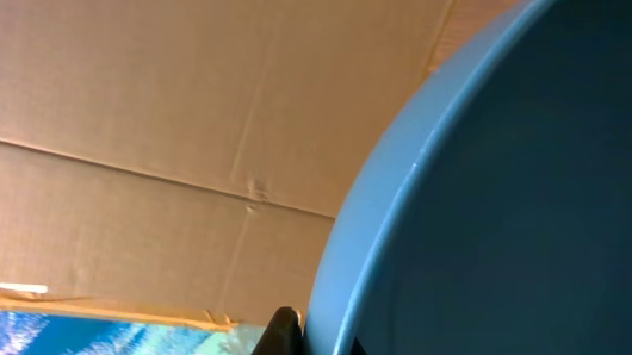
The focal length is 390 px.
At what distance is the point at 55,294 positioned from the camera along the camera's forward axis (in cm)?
51.5

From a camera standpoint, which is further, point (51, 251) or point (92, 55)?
point (51, 251)

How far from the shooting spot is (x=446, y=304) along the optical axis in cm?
12.3

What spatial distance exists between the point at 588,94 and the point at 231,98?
0.448m

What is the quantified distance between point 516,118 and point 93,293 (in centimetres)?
58.5

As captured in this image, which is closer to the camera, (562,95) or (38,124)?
(562,95)

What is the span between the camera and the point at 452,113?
67 millimetres

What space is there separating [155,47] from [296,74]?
0.589ft

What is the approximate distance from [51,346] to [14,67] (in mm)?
380

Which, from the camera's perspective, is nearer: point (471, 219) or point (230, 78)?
point (471, 219)

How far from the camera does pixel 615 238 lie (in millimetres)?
142

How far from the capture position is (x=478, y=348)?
0.132 m

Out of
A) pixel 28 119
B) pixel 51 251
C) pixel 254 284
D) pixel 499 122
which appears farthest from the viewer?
pixel 254 284

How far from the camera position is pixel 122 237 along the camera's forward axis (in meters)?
0.520

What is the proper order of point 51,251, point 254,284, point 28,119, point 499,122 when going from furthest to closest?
1. point 254,284
2. point 51,251
3. point 28,119
4. point 499,122

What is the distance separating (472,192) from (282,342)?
7.4cm

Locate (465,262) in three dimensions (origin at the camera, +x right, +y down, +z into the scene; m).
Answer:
(0.047, 0.027, 0.122)

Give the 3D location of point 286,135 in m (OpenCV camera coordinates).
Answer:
(-0.042, -0.059, 0.550)

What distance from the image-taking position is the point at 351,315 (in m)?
0.066

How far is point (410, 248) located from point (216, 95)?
444mm

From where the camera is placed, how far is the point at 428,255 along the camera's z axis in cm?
11.5

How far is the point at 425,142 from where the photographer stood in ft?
0.222

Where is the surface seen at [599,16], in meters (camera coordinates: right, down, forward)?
(0.073, -0.042, 0.102)
